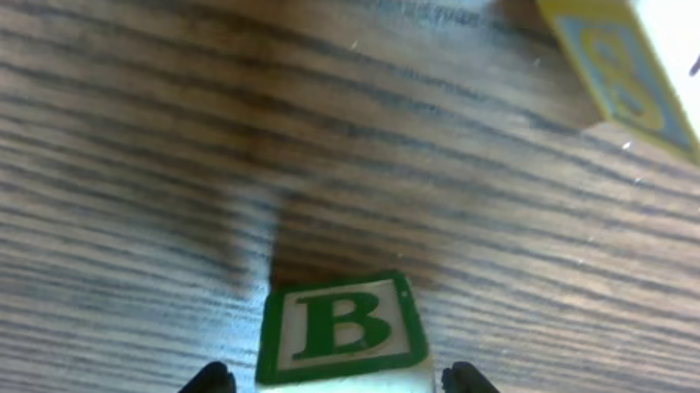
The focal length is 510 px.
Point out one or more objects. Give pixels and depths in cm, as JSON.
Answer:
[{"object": "table", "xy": [64, 163], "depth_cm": 9.6}]

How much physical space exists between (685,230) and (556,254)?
2.7 cm

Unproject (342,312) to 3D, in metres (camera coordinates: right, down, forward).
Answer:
(-0.002, 0.022, 0.097)

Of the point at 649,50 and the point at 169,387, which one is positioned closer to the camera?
the point at 649,50

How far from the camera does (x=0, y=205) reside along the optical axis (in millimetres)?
98

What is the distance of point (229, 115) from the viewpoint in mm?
94

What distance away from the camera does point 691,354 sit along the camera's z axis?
0.403ft

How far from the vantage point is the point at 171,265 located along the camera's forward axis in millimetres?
105

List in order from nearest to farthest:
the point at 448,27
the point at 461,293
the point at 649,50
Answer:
the point at 649,50, the point at 448,27, the point at 461,293

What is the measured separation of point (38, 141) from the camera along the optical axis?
0.308 feet

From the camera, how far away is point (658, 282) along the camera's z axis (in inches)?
4.49

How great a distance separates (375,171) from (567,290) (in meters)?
0.052

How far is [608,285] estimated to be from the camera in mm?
114

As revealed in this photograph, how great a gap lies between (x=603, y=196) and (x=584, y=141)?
1.3 centimetres

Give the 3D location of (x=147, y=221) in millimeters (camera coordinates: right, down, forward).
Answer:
(-41, 5, 101)

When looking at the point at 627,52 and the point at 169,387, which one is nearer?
the point at 627,52

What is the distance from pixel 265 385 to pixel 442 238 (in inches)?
1.85

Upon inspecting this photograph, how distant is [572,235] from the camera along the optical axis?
0.355 feet
